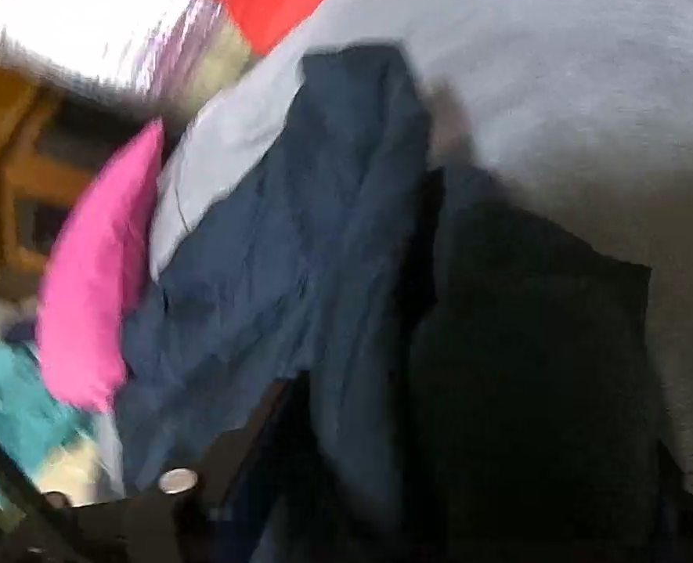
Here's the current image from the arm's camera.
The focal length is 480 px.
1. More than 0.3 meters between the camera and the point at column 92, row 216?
Yes
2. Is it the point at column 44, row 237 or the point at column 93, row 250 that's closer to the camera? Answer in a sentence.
In the comparison between the point at column 44, row 237 and the point at column 93, row 250, the closer to the camera is the point at column 93, row 250.
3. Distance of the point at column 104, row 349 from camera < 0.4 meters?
No
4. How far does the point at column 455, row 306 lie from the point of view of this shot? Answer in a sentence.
Relative to the camera, the point at column 455, row 306 sits at a depth of 0.097 meters.
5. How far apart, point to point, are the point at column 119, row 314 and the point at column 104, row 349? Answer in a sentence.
The actual distance between the point at column 119, row 314 and the point at column 104, row 349 is close to 0.052 meters.
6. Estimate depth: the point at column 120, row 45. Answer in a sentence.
The depth of the point at column 120, row 45 is 0.835 meters.
